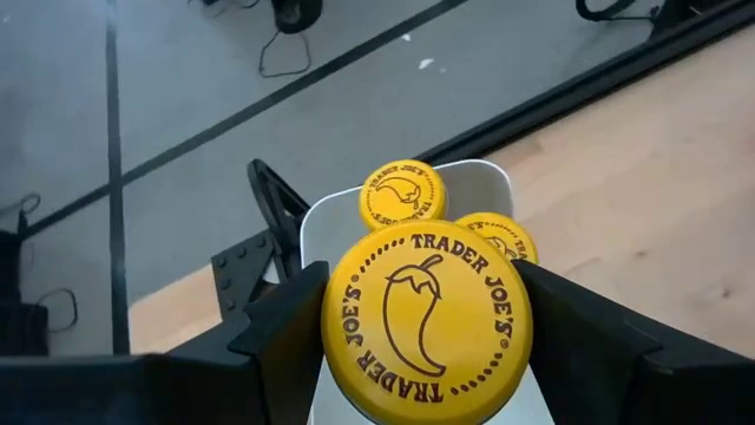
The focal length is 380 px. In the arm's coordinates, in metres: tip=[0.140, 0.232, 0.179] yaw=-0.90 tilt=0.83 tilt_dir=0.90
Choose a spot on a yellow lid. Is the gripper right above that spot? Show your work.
Yellow lid: pixel (426, 324)
Going straight down, the gripper lands at: (416, 283)
Gap right in the image: about 0.005 m
Gap up in the image: about -0.015 m
Image right, in the arm's axes = (cos(yaw), sin(yaw)) = (cos(-0.90), sin(-0.90)) = (0.622, -0.783)
Image up, in the arm's axes = (-sin(yaw), cos(yaw)) = (0.783, 0.622)
Move = gap right * image right + gap up * image up = 0.005 * (0.622, -0.783) + (-0.015) * (0.783, 0.622) = (-0.009, -0.013) m
Goal = tip + move = (0.140, 0.232) + (-0.009, -0.013) = (0.131, 0.219) m
Distance to move = sqrt((-0.009)^2 + (-0.013)^2) = 0.016 m
Lined up (within 0.02 m)? 0.016 < 0.02, so yes
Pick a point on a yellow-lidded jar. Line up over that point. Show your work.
Yellow-lidded jar: pixel (497, 226)
Going straight down, the gripper lands at: (416, 283)
Gap right in the image: about 0.029 m
Gap up in the image: about 0.045 m
Image right, in the arm's axes = (cos(yaw), sin(yaw)) = (cos(-0.90), sin(-0.90)) = (0.622, -0.783)
Image up, in the arm's axes = (-sin(yaw), cos(yaw)) = (0.783, 0.622)
Move = gap right * image right + gap up * image up = 0.029 * (0.622, -0.783) + 0.045 * (0.783, 0.622) = (0.053, 0.005) m
Goal = tip + move = (0.140, 0.232) + (0.053, 0.005) = (0.193, 0.237) m
Distance to move = sqrt(0.053^2 + 0.005^2) = 0.053 m
Lined up before the move (within 0.02 m)? 0.053 >= 0.02, so no
